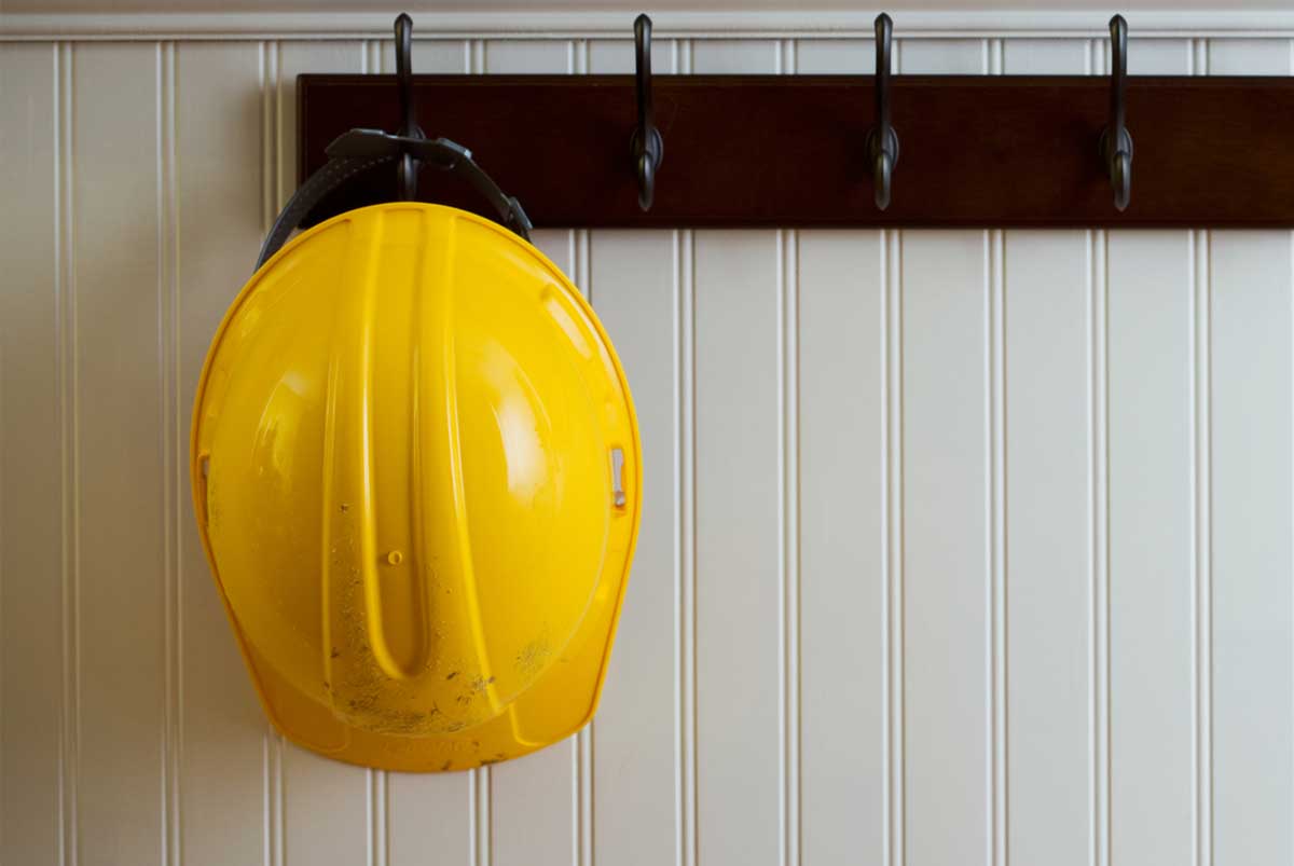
The maximum extent of the metal hook near column 647, row 126 is roughly 4.2 in.
The width across the yellow hard hat near column 415, row 490 works out to 7.7 in.
